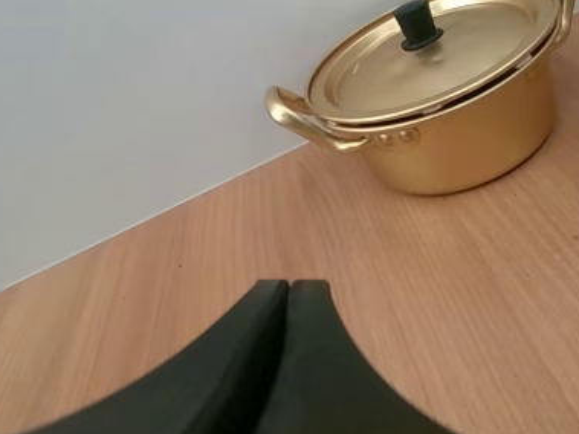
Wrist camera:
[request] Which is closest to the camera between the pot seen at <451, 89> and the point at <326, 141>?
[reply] pot seen at <451, 89>
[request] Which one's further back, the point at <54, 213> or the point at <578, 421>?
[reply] point at <54, 213>
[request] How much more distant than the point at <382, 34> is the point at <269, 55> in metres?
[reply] 0.063
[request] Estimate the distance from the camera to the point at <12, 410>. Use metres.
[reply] 0.413
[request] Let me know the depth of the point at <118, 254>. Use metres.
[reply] 0.513
